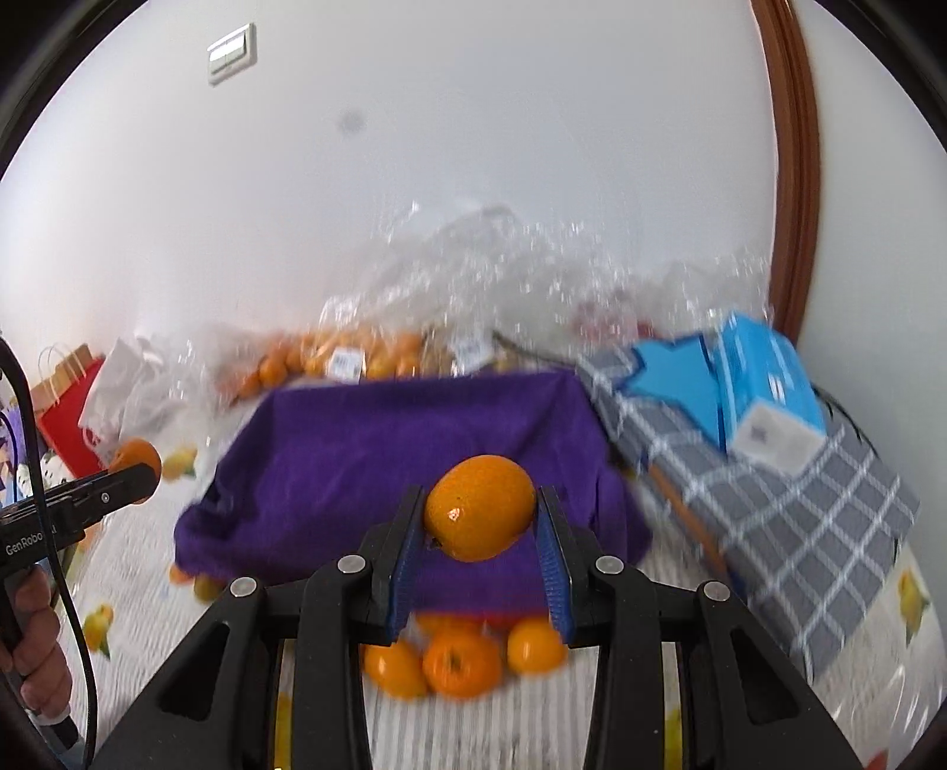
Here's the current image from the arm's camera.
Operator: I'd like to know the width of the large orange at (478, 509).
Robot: 3.4 cm
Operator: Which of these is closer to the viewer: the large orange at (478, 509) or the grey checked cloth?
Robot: The large orange
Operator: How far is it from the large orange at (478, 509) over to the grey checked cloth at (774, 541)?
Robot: 21.6 cm
